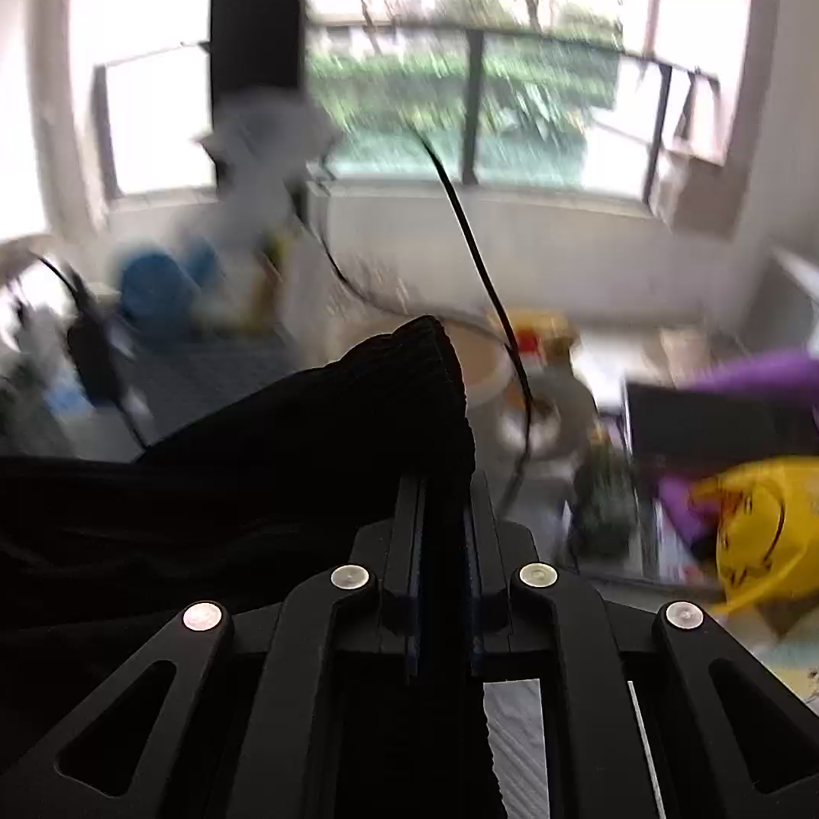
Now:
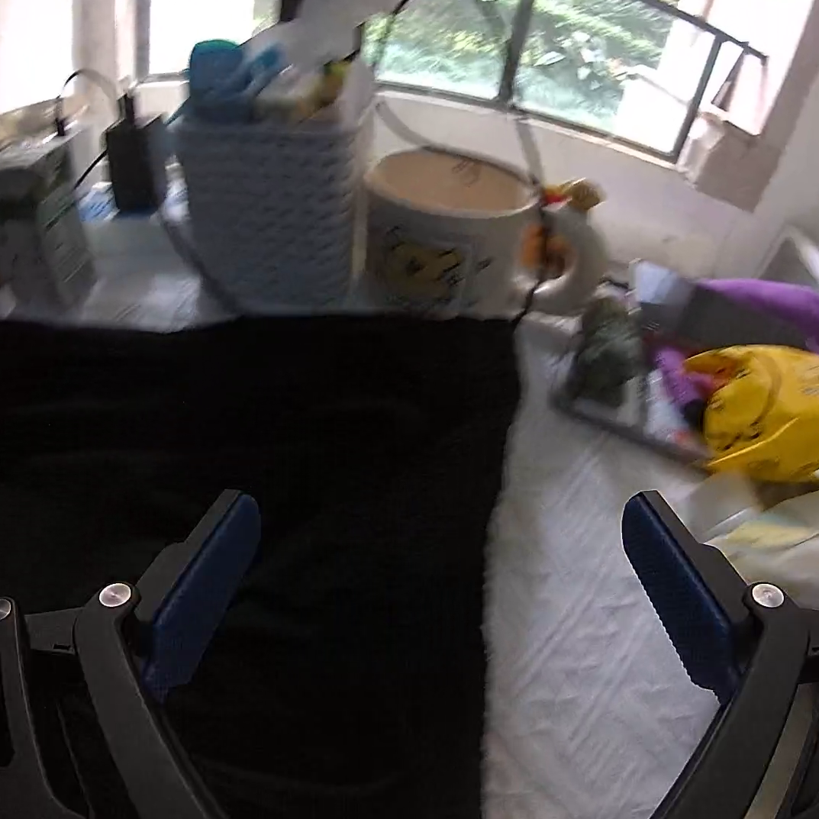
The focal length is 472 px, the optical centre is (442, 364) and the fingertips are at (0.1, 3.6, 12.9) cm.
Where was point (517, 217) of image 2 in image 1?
[496, 394]
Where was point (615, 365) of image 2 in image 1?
[616, 531]
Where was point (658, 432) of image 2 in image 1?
[668, 574]
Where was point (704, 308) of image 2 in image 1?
[703, 418]
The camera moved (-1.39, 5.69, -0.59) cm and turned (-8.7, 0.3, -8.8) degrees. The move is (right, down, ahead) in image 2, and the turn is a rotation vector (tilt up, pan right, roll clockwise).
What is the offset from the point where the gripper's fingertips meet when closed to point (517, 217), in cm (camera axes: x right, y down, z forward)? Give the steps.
Same point in image 1: (496, 394)
Lens distortion: small
Without the rotation = (496, 394) rotated by (8.7, -0.3, 8.8) degrees = (494, 330)
Disparity in y = 330 − 217 = 113 px
Pixels from centre = 330 − 364 = -34 px
Depth = (focal length × move down − pixels from centre × move ahead) / disparity = (472 × 5.69 − (-34) × (-0.59)) / 113 = (2685.68 − 20.06) / 113 = 2665.62 / 113 = 23.6 cm
Right of the camera ≈ 4.0 cm
Down from the camera ≈ -7.7 cm
From the fingertips = (right, down, depth) − fingertips = (4.0, -7.7, 23.6) − (0.1, 3.6, 12.9) = (3.9, -11.3, 10.7) cm
If I closed now, would that point be between the fingertips? no
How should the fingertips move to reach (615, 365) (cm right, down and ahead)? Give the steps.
Same point in image 1: (616, 531)
Lens distortion: too large to triangulate
Depth ≈ 21.6 cm
Right of the camera ≈ 8.3 cm
Down from the camera ≈ 0.1 cm
From the fingertips = (right, down, depth) − fingertips = (8.3, 0.1, 21.6) − (0.1, 3.6, 12.9) = (8.2, -3.5, 8.7) cm
If I closed now, would that point be between the fingertips? no
